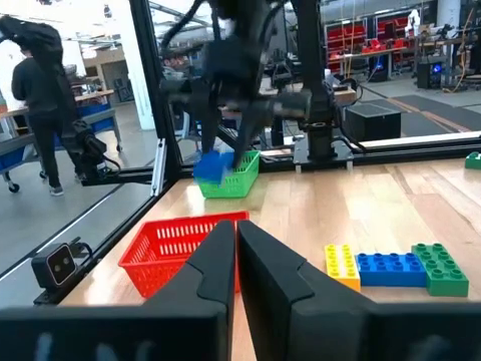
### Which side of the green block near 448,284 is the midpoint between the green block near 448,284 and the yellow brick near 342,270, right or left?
left

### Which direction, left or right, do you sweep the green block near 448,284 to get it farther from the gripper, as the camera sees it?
right

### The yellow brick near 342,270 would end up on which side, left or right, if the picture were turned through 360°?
right

